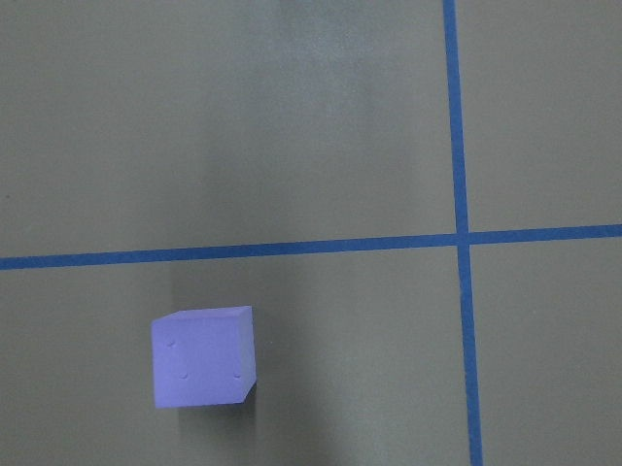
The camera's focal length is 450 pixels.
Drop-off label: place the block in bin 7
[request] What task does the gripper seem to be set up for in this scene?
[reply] Picking up a block
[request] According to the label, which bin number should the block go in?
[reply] The block should go in bin 7.
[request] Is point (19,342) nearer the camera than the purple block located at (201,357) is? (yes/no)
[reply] no
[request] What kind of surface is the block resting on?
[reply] The block is resting on a flat grey surface marked with blue lines.
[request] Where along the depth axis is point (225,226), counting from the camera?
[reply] 14.7 inches
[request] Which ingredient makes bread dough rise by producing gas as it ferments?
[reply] Yeast
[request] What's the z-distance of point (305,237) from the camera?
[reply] 14.6 inches
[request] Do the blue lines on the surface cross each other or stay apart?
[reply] The blue lines cross each other.
